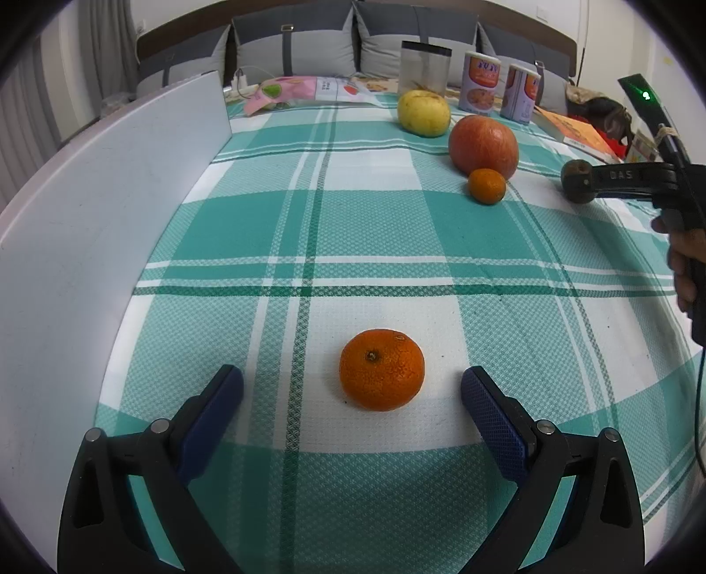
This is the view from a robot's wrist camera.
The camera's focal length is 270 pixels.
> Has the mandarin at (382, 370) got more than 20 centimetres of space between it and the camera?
No.
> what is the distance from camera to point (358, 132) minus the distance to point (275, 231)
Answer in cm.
10.8 centimetres.
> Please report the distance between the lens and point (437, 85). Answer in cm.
34.3 centimetres.
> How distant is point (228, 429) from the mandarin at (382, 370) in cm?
7.1 centimetres.
